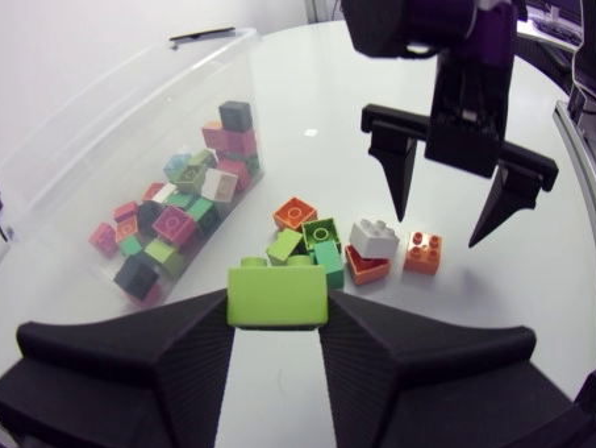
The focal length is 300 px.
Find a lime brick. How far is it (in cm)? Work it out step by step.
Pixel: (275, 294)
Endpoints: (228, 292), (325, 292)
Span in the image = 325 - 228 = 97 px
Actual span: about 3.4 cm
Distance from the camera = focal length * actual span / span in the image = 300 * 3.4 / 97 = 10.5 cm
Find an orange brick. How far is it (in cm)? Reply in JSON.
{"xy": [424, 244], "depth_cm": 24.4}
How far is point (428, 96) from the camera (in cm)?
43.9
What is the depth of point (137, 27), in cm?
56.0
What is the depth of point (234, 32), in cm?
26.8
